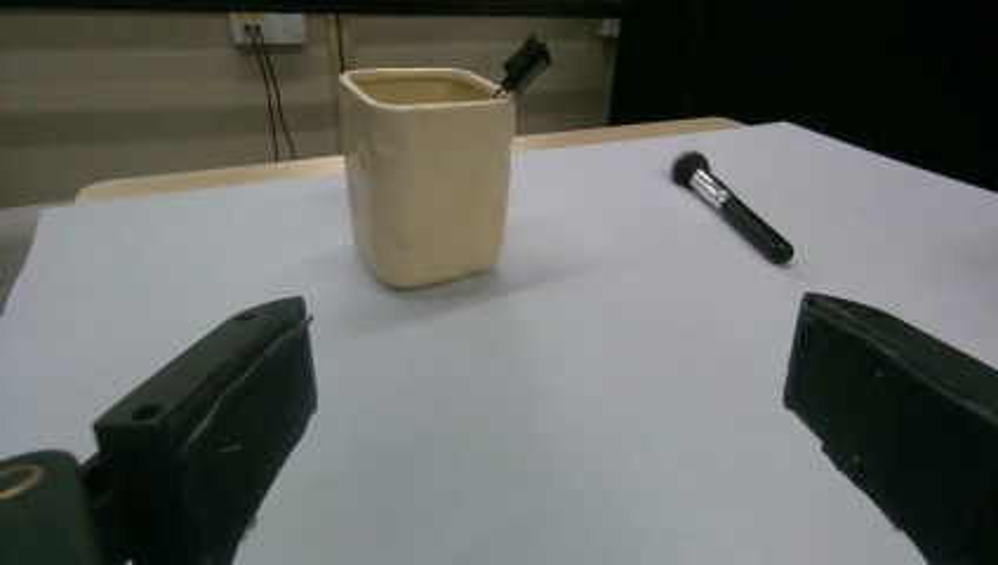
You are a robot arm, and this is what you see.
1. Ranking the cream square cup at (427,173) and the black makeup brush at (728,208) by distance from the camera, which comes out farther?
The black makeup brush
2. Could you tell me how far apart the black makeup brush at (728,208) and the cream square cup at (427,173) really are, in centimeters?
26.6 cm
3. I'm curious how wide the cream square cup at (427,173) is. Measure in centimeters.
9.0 cm
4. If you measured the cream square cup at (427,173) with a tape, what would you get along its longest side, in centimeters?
13.2 cm
